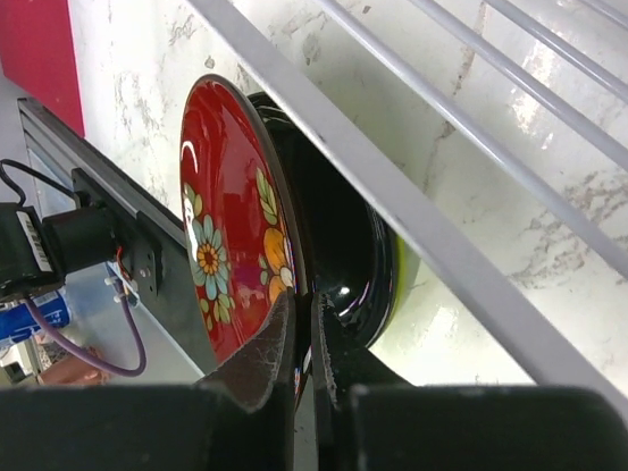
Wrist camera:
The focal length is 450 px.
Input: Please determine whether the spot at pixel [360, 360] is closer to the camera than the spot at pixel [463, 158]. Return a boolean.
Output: true
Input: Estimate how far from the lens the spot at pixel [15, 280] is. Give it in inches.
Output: 15.0 in
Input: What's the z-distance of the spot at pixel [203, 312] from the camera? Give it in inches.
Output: 10.5 in
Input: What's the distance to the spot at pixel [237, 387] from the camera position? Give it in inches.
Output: 2.9 in
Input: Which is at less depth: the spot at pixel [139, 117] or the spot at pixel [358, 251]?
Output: the spot at pixel [358, 251]
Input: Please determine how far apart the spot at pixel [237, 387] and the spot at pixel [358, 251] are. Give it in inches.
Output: 5.1 in
